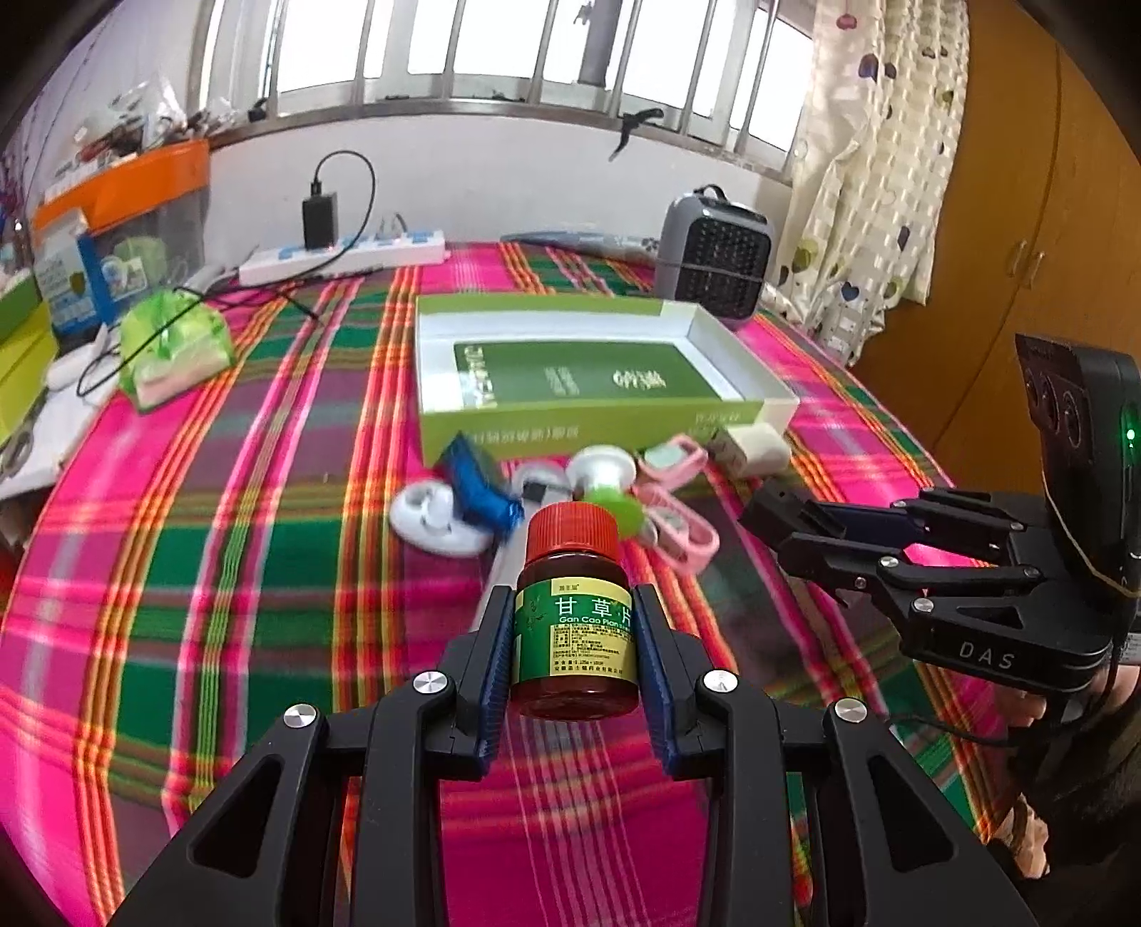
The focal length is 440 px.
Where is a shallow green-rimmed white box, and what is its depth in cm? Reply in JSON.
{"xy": [517, 371], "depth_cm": 29.0}
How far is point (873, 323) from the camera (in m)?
0.868
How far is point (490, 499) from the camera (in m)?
0.165
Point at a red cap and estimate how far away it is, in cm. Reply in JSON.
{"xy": [564, 526], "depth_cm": 12.2}
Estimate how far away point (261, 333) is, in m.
0.296
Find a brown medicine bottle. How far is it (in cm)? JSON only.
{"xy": [576, 667], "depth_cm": 9.3}
